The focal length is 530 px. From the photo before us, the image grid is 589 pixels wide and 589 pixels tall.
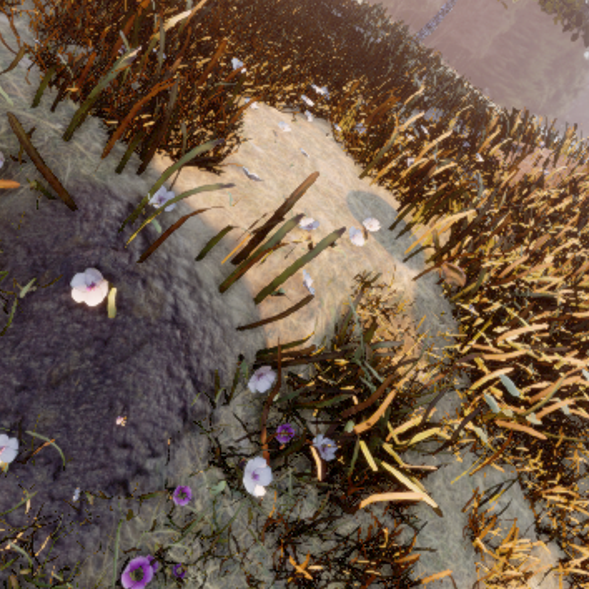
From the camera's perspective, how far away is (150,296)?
13.9ft

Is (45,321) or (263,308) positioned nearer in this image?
(45,321)

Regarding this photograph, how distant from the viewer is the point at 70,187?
14.6 feet

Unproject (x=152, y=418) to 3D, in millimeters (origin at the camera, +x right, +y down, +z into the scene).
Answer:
(-1016, 850, 4000)

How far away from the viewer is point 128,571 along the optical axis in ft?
11.4

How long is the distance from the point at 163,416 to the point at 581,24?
106ft

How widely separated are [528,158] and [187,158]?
13.2 metres

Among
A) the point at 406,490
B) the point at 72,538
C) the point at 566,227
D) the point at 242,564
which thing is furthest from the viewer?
the point at 566,227

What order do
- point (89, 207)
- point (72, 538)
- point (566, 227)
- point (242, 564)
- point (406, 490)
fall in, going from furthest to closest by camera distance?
point (566, 227)
point (406, 490)
point (89, 207)
point (242, 564)
point (72, 538)

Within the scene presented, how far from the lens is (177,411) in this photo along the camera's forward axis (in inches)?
162

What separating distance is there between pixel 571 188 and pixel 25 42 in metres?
12.0

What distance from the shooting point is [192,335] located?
169 inches

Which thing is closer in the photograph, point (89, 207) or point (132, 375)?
point (132, 375)

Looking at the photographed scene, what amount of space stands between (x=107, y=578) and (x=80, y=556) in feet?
0.72

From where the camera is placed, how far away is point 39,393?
401 cm

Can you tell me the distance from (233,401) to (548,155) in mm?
14088

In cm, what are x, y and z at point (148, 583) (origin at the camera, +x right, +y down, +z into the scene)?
(-95, 184, 380)

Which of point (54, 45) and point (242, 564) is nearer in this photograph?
point (242, 564)

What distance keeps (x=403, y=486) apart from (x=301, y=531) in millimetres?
1082

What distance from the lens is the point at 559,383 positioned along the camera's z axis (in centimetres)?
668

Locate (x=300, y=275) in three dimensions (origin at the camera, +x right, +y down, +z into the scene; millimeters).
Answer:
(66, -240, 5635)

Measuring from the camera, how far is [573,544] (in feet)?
20.4

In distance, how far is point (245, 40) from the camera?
9.24 meters
